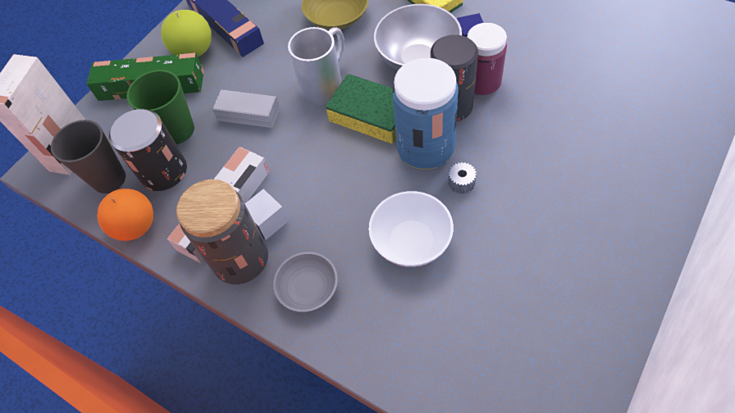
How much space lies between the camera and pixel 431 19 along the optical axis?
0.997 m

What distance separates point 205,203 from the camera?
707 mm

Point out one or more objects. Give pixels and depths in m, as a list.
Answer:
- box (125, 71): 0.982 m
- jar (425, 113): 0.768 m
- block (246, 108): 0.933 m
- can (148, 149): 0.822 m

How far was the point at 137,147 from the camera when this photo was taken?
0.813 metres

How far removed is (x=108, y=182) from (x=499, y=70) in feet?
1.981

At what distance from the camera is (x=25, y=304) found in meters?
1.599

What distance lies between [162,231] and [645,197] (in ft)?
2.235

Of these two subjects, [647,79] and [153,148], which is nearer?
[153,148]

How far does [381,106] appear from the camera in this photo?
0.904 m

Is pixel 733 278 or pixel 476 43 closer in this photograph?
pixel 733 278

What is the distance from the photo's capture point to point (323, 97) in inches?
37.35

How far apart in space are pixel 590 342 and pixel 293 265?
1.274 feet

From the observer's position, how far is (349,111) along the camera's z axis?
2.971ft

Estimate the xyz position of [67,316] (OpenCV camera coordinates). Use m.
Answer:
(-0.782, 0.288, 1.570)

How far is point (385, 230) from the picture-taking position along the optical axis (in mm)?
826

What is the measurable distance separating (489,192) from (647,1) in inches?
18.61

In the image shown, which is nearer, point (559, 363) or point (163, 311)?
point (559, 363)

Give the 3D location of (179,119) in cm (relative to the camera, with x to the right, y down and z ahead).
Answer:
(-28.3, -13.1, 90.5)
